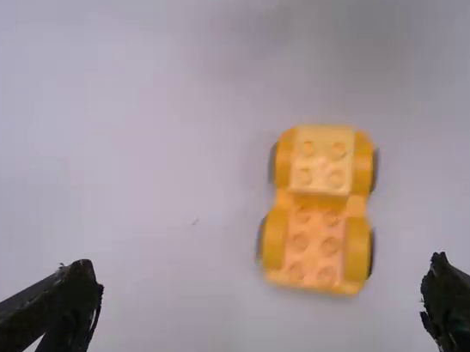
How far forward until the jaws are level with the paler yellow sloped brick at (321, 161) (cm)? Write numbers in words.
ten centimetres
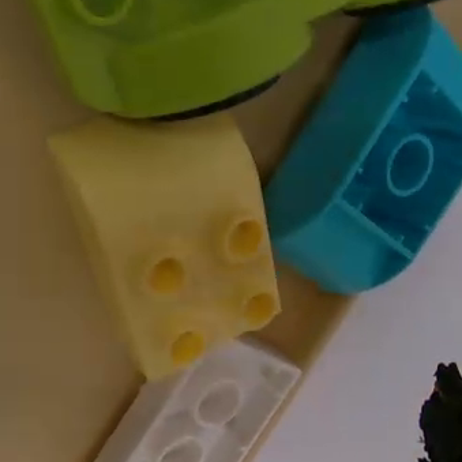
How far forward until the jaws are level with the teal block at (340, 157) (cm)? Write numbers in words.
three centimetres
